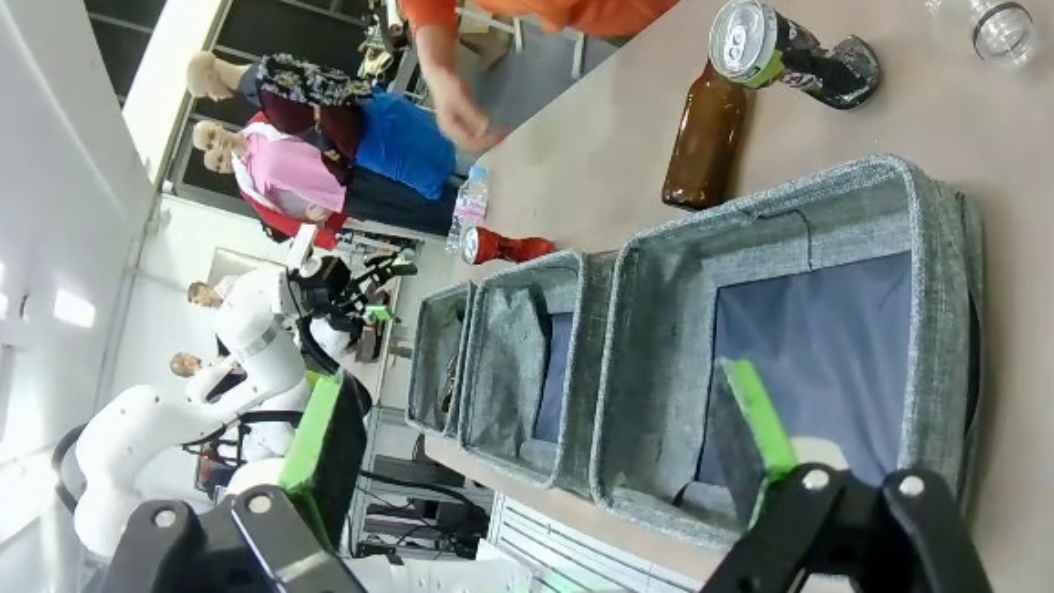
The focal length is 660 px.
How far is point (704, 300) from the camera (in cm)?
53.6
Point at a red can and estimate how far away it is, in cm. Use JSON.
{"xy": [484, 245], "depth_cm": 85.2}
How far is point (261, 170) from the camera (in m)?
2.854
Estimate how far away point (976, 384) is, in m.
0.282
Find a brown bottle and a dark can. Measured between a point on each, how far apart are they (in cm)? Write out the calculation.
Brown bottle: at (702, 154), depth ~ 55.9 cm
Dark can: at (759, 48), depth ~ 38.8 cm
Gap in the image plane ~ 5.4 cm
Depth gap = 55.9 - 38.8 = 17.1 cm
Straight-line distance = sqrt(gap in the image plane**2 + depth gap**2) = sqrt(5.4**2 + 17.1**2) = 17.9 cm
